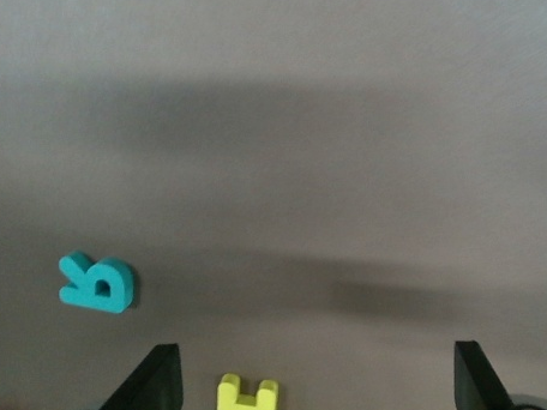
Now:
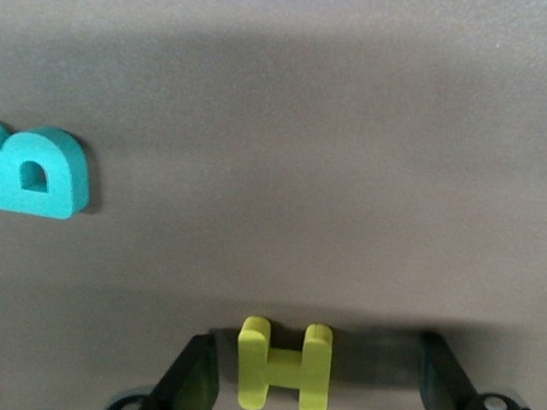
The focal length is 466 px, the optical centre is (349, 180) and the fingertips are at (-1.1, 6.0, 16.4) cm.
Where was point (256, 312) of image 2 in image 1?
[232, 370]
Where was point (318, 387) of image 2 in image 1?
out of view
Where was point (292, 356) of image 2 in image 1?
[252, 400]
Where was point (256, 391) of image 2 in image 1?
out of view
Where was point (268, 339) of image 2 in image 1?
[237, 388]
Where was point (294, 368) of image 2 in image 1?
[252, 407]
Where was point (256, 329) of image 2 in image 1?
[229, 381]
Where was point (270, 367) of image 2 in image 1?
[237, 406]
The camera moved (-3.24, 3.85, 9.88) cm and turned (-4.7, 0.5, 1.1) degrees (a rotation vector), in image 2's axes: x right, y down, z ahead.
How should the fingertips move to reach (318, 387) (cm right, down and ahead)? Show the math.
Match in image 1: out of view, so can't triangulate
Estimated depth ≈ 14.5 cm
Right of the camera = (x − centre x) × depth ÷ focal length = (318 − 349) × 14.5 ÷ 466 = -1.0 cm
Down from the camera = (y − centre y) × depth ÷ focal length = (387 − 180) × 14.5 ÷ 466 = 6.4 cm
From the fingertips = (right, down, depth) − fingertips = (-1.0, 6.4, 14.5) − (-1.1, 6.0, 16.4) = (0.1, 0.4, -1.9) cm
If I closed now, would that point be between the fingertips? yes
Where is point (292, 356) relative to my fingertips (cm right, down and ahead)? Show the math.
Match in image 1: (252, 400)
Lens distortion: small
With the camera's turn undone = (252, 400) rotated by (4.7, -0.5, -1.1) degrees = (255, 357)
Shift in x = 255 − 292 = -37 px
Pixels from centre = 255 − 349 = -94 px
Depth = (focal length × move right − pixels from centre × move ahead) ÷ shift = (466 × (-3.24) − (-94) × 9.88) ÷ (-37) = (-1509.84 − (-928.72)) ÷ (-37) = -581.12 ÷ (-37) = 15.7 cm
Right of the camera = (x − centre x) × depth ÷ focal length = (292 − 349) × 15.7 ÷ 466 = -1.9 cm
Down from the camera = (y − centre y) × depth ÷ focal length = (356 − 180) × 15.7 ÷ 466 = 5.9 cm
From the fingertips = (right, down, depth) − fingertips = (-1.9, 5.9, 15.7) − (-1.1, 6.0, 16.4) = (-0.8, -0.1, -0.7) cm
If I closed now, would that point be between the fingertips? yes
